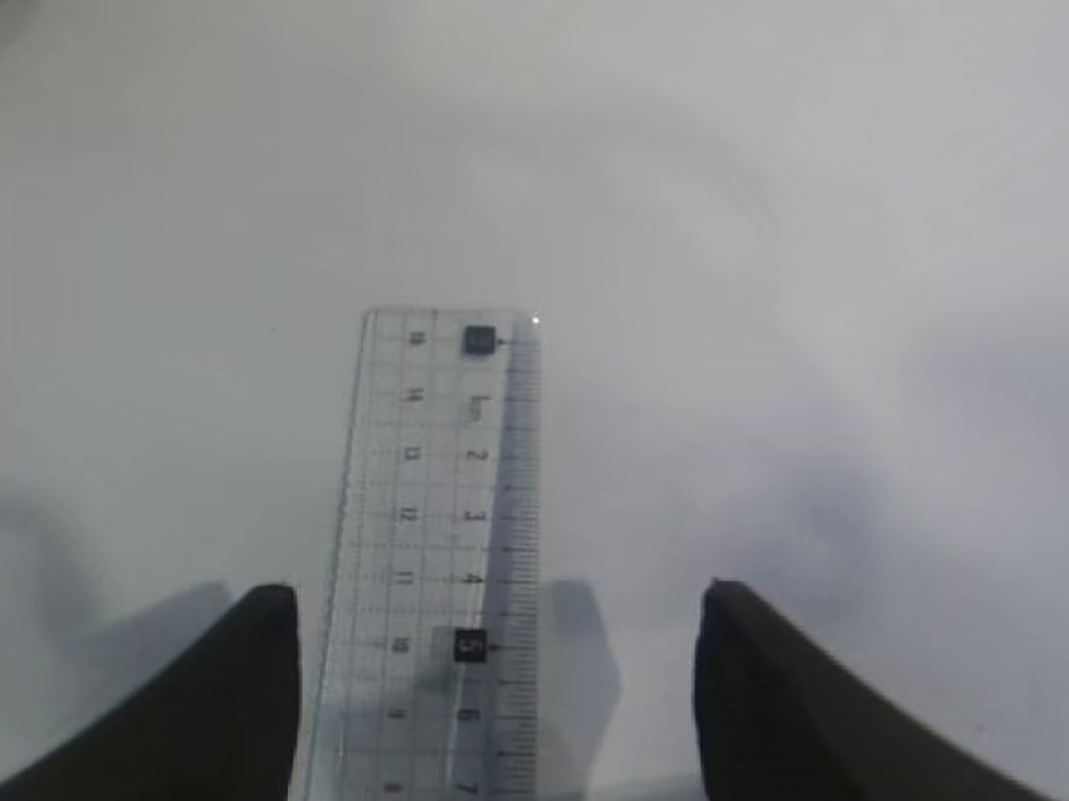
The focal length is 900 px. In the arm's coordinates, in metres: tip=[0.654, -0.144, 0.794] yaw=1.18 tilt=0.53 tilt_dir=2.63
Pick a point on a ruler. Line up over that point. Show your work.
Ruler: at (418, 737)
Where the gripper would land: (487, 633)
Error right in the image ≈ -0.011 m
Error up in the image ≈ -0.015 m
Image right, in the arm's axes = (cos(yaw), sin(yaw)) = (cos(1.18), sin(1.18)) = (0.381, 0.925)
Image up, in the arm's axes = (-sin(yaw), cos(yaw)) = (-0.925, 0.381)
Move = error right · image right + error up · image up = -0.011 · (0.381, 0.925) + (-0.015) · (-0.925, 0.381) = (0.010, -0.016) m
Goal = tip + move = (0.654, -0.144) + (0.010, -0.016) = (0.664, -0.160) m
Length of the move = √(0.010² + (-0.016)²) = 0.019 m
Already lined up (within 0.02 m)? 0.019 < 0.02, so yes
